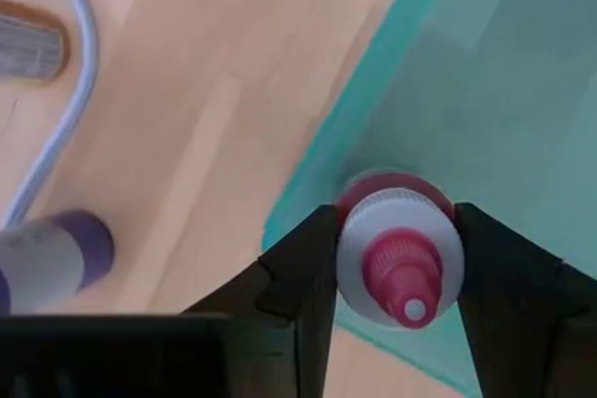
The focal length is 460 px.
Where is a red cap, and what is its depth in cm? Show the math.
Pixel: (402, 263)
Endpoints: (402, 227), (402, 325)
Apparent span = 325 − 227 = 98 px
True span ≈ 1.7 cm
Distance from the camera = focal length × true span / apparent span = 460 × 1.7 / 98 = 8.0 cm
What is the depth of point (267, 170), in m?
0.20
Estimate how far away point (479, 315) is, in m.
0.09
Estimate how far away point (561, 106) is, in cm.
18.8
